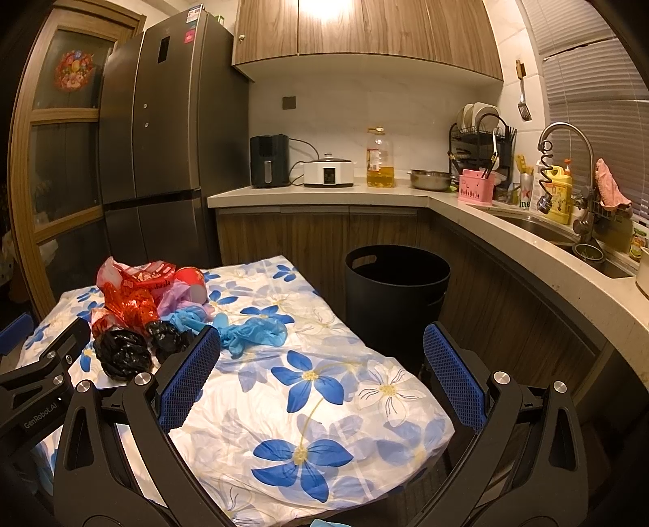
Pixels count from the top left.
When pixel (356, 447) and pixel (390, 149) are compared by camera distance, the farther is pixel (390, 149).
The nearer to the camera, of pixel (226, 229) and pixel (173, 403), is pixel (173, 403).
Measured point to point, pixel (173, 403) and pixel (224, 159) are 130.2 centimeters apart.
Pixel (224, 159) sits 114.6 centimeters from the camera.
